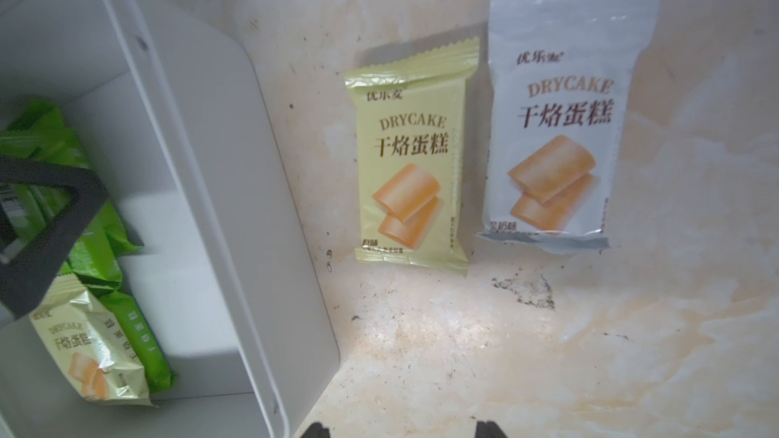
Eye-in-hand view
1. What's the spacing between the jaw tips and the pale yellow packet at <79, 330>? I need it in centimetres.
20 centimetres
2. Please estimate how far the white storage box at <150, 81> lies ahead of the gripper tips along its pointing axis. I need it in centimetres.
3 centimetres
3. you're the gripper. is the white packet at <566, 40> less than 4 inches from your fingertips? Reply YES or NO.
NO
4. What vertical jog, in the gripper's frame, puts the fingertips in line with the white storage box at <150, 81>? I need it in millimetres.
up by 93 millimetres
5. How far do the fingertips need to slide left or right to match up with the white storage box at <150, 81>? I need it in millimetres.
left by 75 millimetres
